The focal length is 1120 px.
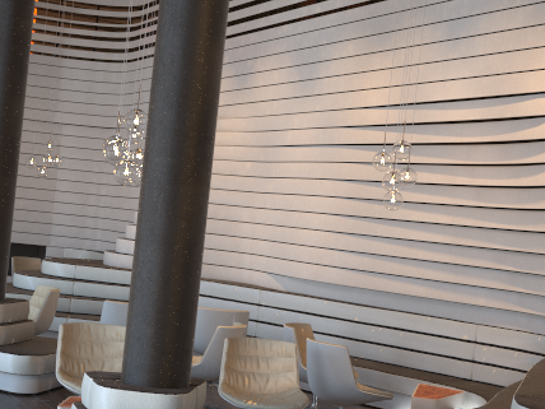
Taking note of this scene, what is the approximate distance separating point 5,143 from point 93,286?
3589mm

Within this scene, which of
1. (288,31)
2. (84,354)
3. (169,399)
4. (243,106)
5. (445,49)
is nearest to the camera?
(169,399)

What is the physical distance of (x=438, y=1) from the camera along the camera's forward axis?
1014 centimetres

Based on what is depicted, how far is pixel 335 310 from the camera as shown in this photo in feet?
37.8

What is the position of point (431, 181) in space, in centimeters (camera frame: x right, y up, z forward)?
(147, 21, 1037)

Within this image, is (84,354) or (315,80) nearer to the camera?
(84,354)

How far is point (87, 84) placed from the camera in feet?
59.8

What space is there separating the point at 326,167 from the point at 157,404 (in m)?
6.24

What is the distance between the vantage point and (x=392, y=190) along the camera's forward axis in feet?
30.3

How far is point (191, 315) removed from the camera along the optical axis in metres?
6.09

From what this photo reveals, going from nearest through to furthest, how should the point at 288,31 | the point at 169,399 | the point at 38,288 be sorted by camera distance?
the point at 169,399, the point at 38,288, the point at 288,31

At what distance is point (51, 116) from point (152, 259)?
41.5 feet

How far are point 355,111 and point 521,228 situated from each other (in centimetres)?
251

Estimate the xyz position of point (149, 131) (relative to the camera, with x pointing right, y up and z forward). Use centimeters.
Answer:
(-66, 39, 609)

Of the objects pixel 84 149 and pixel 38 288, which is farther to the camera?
pixel 84 149

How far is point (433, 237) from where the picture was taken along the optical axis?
10519 millimetres

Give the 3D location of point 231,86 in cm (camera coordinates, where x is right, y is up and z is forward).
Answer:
(-51, 148, 1419)

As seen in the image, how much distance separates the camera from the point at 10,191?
1007cm

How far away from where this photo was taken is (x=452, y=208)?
33.7 ft

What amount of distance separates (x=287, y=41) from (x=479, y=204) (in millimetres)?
3859

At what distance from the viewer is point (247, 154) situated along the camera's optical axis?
43.9 feet

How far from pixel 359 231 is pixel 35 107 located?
27.8 feet

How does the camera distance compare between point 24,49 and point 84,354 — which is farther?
point 24,49
